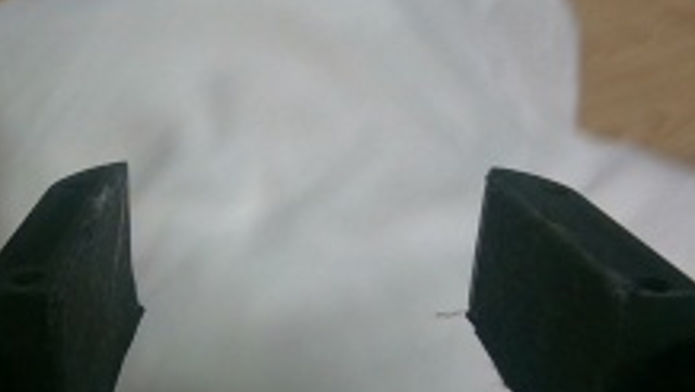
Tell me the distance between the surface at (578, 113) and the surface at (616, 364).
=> 316 millimetres
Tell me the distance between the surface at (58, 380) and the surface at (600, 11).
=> 453 millimetres
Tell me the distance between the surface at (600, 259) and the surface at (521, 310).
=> 17 millimetres
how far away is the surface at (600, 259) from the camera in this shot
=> 77 millimetres
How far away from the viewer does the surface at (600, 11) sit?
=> 459 millimetres
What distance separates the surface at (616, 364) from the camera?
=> 73 millimetres
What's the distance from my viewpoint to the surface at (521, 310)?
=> 91 millimetres
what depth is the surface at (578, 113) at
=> 371 millimetres
